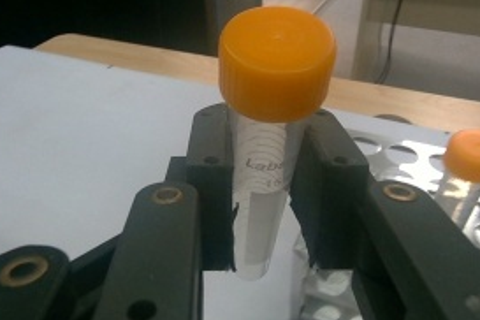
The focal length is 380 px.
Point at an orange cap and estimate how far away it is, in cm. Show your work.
Location: (276, 44)
Endpoints: (220, 65), (333, 65)
Span in pixels = 333 - 220 = 113 px
Actual span ≈ 1.7 cm
Depth = focal length · actual span / span in pixels = 380 · 1.7 / 113 = 5.7 cm
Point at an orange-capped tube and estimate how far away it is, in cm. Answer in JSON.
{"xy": [475, 155], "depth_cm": 14.5}
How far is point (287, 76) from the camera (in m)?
0.056
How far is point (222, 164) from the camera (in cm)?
7.6
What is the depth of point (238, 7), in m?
1.806
